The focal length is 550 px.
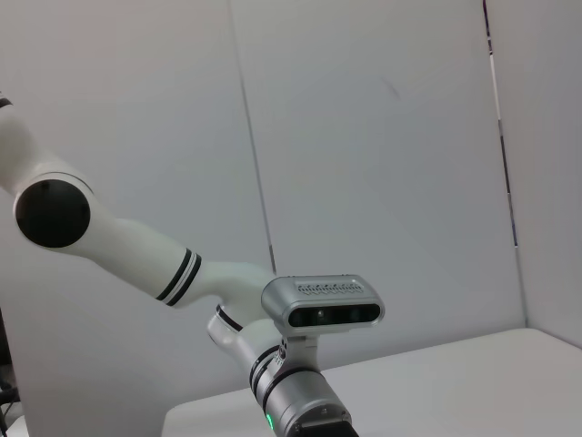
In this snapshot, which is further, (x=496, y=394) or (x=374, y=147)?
(x=374, y=147)

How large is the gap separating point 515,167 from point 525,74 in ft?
0.54

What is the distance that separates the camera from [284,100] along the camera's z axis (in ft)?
2.99

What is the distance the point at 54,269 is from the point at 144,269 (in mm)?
422

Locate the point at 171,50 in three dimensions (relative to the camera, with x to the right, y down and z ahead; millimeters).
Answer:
(-198, -267, 873)

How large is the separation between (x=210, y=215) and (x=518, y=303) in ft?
1.91

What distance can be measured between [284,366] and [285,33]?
24.06 inches

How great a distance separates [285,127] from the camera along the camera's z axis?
916 millimetres

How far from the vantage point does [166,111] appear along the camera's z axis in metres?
0.88

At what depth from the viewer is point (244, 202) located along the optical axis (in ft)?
3.00

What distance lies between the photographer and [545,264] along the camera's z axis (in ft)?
3.11

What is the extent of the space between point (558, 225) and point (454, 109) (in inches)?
10.21

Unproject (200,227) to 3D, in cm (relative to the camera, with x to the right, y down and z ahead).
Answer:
(-15.9, 1.2, 90.4)

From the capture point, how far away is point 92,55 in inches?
33.60

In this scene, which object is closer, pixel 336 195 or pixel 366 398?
pixel 366 398

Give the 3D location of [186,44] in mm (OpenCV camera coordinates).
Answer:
(-174, -278, 877)

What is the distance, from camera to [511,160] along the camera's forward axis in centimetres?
98.3

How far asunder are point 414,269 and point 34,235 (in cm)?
66.9

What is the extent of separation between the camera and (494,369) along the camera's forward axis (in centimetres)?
83.8

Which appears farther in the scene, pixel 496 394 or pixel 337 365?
pixel 337 365

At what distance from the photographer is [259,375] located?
1.580ft
